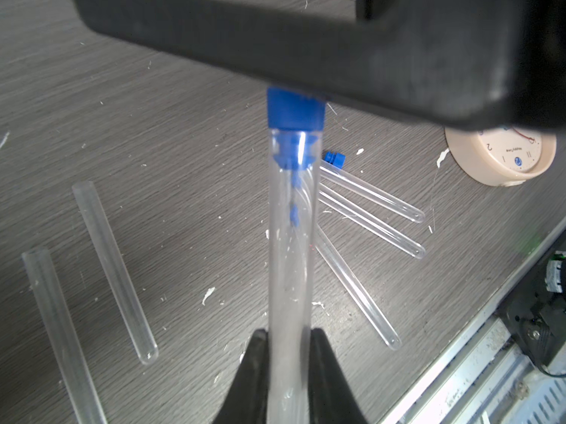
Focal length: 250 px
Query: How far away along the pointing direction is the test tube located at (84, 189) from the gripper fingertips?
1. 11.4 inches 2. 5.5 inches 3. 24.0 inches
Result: 2. 5.5 inches
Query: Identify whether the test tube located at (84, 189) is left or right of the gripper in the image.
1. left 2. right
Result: 1. left
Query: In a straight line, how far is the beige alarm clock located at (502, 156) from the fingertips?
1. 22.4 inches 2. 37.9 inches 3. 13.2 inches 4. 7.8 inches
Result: 3. 13.2 inches
